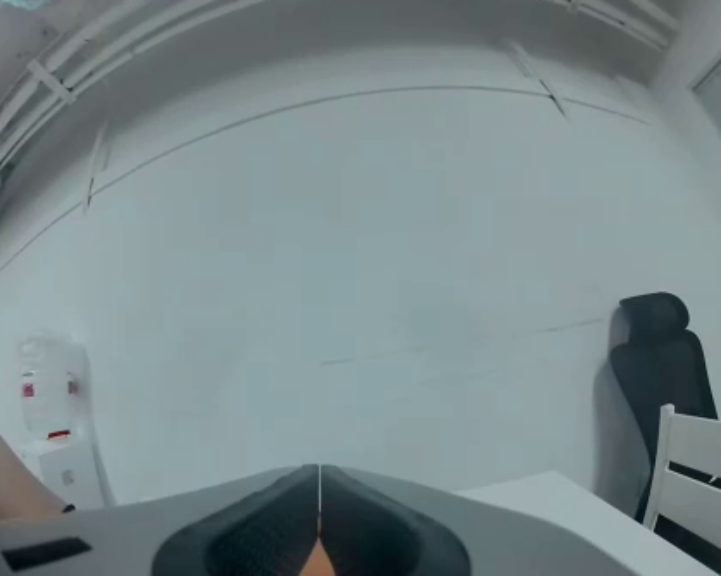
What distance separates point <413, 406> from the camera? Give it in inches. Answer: About 28.2 inches.
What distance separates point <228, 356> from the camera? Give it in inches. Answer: About 30.2 inches.
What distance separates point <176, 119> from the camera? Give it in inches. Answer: About 43.3 inches.
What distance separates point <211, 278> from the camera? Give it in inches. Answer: About 33.1 inches.
